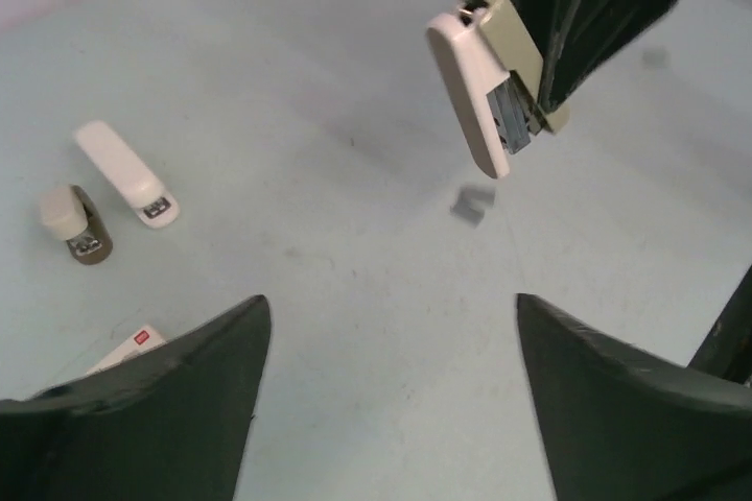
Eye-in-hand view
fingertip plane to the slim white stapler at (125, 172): 7 inches.
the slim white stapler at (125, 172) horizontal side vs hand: Left.
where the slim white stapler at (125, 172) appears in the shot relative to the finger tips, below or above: Above.
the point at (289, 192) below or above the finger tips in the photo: Above.
